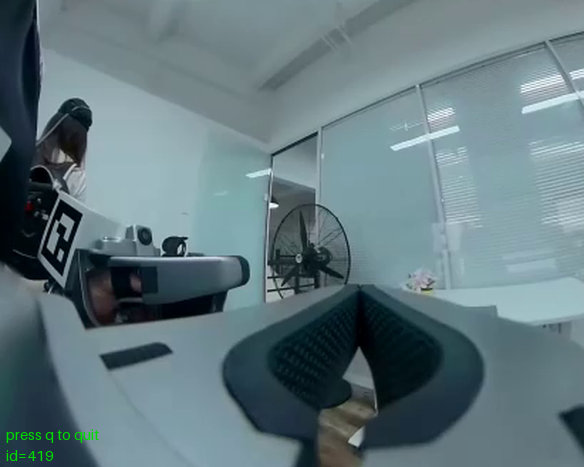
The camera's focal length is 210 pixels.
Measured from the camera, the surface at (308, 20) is 1.65 metres away.
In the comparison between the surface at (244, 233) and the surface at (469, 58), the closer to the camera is the surface at (469, 58).
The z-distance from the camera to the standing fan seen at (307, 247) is 1.56 metres.
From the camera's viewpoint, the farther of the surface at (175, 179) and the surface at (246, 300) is the surface at (246, 300).
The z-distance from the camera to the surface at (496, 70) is 0.73 metres.
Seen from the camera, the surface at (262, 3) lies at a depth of 1.52 metres.
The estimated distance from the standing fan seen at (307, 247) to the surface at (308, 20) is 2.37 metres.
